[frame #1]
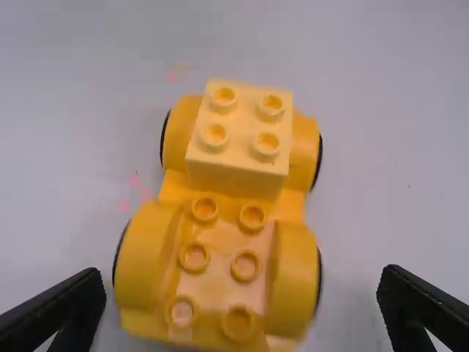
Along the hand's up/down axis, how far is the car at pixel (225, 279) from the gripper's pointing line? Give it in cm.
0.9 centimetres up.
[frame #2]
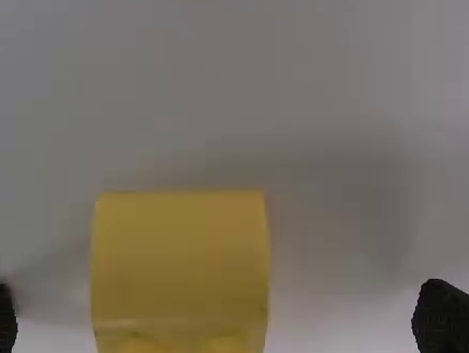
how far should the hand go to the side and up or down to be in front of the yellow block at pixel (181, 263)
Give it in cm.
0.7 centimetres left, then 2.0 centimetres up.
